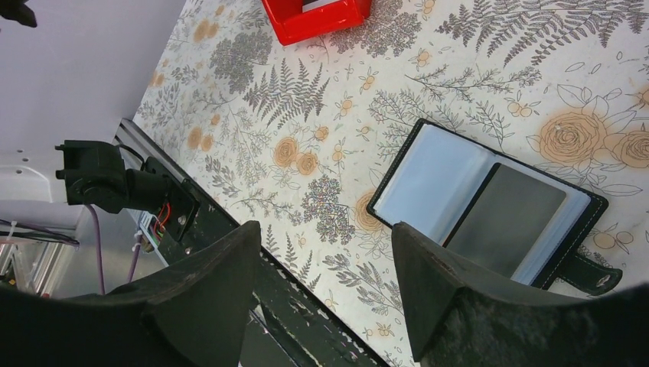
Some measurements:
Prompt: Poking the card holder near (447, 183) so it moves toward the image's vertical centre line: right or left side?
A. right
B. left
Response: A. right

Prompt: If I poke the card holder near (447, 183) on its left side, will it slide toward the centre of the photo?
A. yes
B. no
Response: B. no

